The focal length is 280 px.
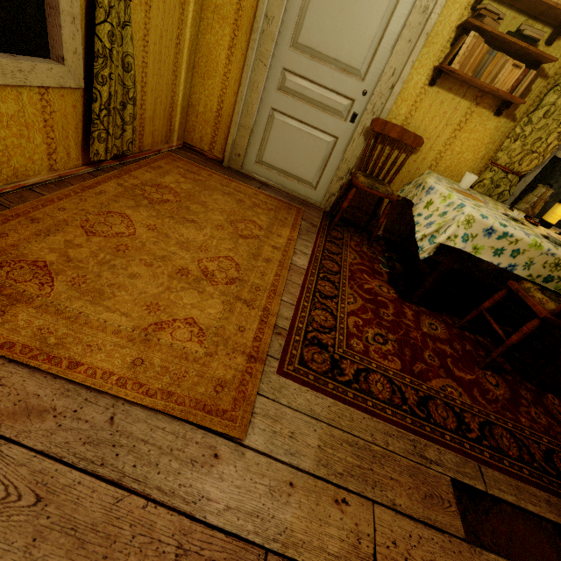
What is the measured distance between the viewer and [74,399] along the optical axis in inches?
40.2

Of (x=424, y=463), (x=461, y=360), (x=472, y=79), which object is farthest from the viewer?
(x=472, y=79)

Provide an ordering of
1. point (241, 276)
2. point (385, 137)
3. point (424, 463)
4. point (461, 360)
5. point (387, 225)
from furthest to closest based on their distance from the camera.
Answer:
point (387, 225) → point (385, 137) → point (461, 360) → point (241, 276) → point (424, 463)

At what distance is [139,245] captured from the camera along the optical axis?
176cm

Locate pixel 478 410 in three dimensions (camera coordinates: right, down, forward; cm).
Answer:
(119, 78, 169)

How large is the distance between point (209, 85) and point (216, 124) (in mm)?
379

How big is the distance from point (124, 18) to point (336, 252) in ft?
7.54

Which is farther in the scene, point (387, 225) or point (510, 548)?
point (387, 225)

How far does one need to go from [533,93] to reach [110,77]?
3.51 m

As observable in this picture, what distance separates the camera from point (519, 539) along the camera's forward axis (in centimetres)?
121

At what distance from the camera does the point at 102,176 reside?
2234 mm

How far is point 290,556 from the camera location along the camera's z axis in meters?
0.90

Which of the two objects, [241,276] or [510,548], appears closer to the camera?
[510,548]

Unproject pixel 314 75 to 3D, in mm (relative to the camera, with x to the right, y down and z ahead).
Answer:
(343, -2081, 2852)

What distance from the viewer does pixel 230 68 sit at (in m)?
2.94

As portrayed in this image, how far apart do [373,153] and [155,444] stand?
119 inches

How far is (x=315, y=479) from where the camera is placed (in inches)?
43.1

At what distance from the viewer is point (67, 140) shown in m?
1.96

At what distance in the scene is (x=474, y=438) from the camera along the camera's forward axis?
1.51m

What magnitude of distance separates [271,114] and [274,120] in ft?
0.25

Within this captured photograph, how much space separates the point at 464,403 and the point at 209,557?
1580 millimetres

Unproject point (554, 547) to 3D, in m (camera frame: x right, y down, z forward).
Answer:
(1.21, 1.18, 1.24)

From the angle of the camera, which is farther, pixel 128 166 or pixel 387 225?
pixel 387 225
